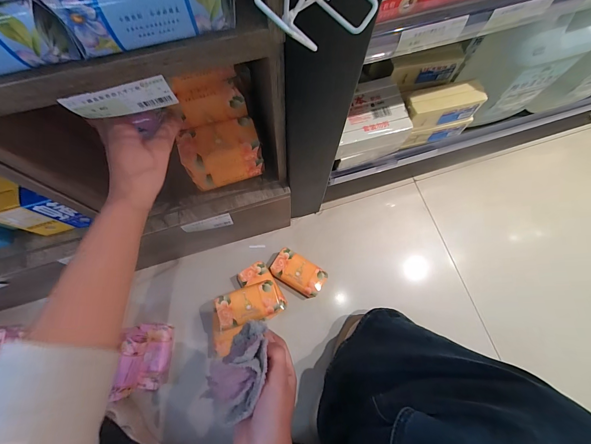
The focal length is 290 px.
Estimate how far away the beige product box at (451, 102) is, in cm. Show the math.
Edge pixels: (408, 113), (487, 96)
Physical size ≈ 14.6 cm
Size in the image = sqrt((487 - 408)^2 + (113 - 96)^2) = 81 px
Depth = focal length * physical size / size in the image = 290 * 14.6 / 81 = 52.3 cm
